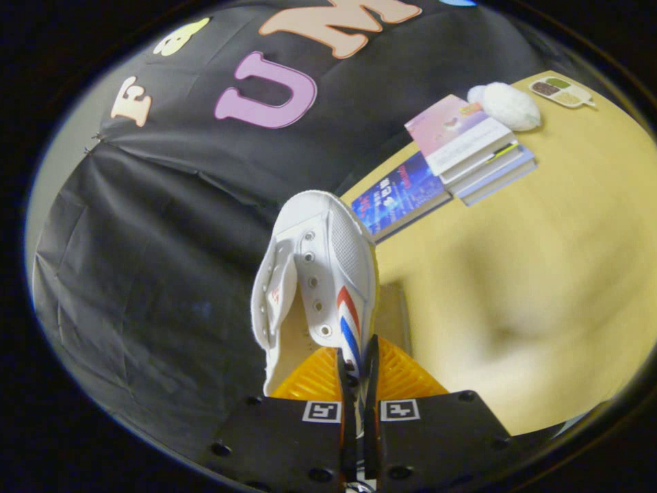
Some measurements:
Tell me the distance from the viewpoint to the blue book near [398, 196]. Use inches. 18.1 in.
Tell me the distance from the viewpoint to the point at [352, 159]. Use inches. 29.6 in.
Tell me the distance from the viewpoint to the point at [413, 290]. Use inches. 15.0 in.
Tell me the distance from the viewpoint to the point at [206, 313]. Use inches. 25.5 in.
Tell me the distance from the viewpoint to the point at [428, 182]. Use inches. 15.6 in.
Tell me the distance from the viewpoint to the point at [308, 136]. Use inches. 26.7 in.
